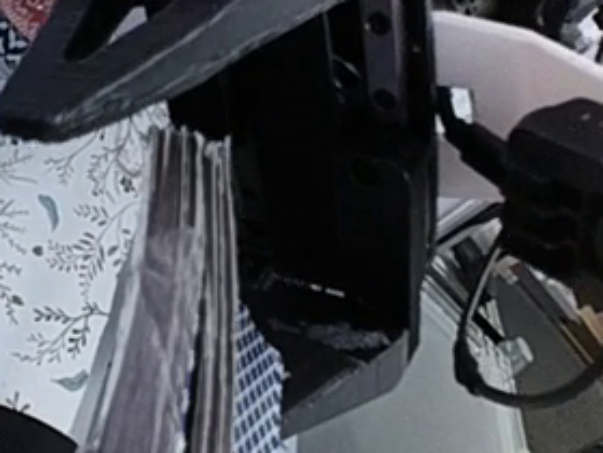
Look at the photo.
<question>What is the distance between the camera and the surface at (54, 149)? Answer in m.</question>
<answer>In camera coordinates, the surface at (54, 149) has a depth of 0.489 meters.</answer>
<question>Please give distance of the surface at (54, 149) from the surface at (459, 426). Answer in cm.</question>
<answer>From the surface at (54, 149) to the surface at (459, 426) it is 52.4 centimeters.</answer>
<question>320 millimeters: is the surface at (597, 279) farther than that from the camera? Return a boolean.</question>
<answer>false</answer>
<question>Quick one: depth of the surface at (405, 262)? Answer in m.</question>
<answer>The surface at (405, 262) has a depth from the camera of 0.178 meters.</answer>
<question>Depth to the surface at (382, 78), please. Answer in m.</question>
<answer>The surface at (382, 78) lies at roughly 0.156 meters from the camera.</answer>
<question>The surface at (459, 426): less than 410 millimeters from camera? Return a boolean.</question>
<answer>false</answer>
